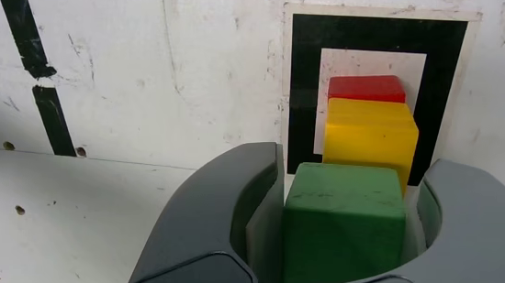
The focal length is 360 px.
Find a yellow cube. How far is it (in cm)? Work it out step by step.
Pixel: (366, 132)
Edge pixels: (325, 137), (414, 150)
Apparent size = √((414 − 325)² + (150 − 137)²) = 90 px
Real size ≈ 3.6 cm
Distance from the camera = focal length × real size / apparent size = 360 × 3.6 / 90 = 14.4 cm
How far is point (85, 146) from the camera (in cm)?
27.8
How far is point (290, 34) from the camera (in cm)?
20.9
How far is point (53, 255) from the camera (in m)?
0.36
